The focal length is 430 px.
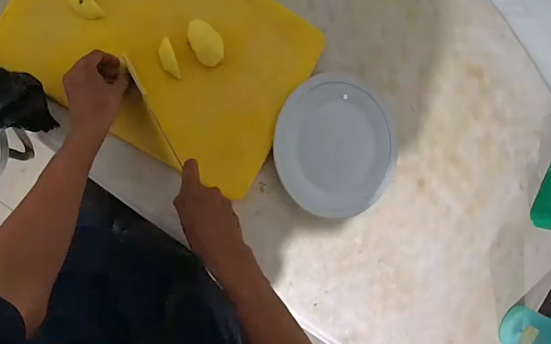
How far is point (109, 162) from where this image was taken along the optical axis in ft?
2.051

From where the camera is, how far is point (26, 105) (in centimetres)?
50.6

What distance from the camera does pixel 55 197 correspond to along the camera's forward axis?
366mm

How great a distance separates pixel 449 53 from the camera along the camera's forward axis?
77.5 centimetres

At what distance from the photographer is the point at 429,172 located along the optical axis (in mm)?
785

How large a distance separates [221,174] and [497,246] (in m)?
0.665

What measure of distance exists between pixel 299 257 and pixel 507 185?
0.526 meters

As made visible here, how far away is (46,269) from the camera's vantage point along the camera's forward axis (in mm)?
325

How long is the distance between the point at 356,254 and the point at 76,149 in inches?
19.98

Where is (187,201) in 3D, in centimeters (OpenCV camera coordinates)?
(-11.6, 4.0, 55.8)

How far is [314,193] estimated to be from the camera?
689 millimetres

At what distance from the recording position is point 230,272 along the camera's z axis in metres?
0.503

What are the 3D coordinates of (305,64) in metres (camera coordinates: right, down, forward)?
(0.053, -0.167, 0.665)

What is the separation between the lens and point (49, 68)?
0.518m

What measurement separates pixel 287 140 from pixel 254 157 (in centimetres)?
5.7

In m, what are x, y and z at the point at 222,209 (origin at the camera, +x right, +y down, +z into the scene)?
(-0.069, 0.049, 0.555)
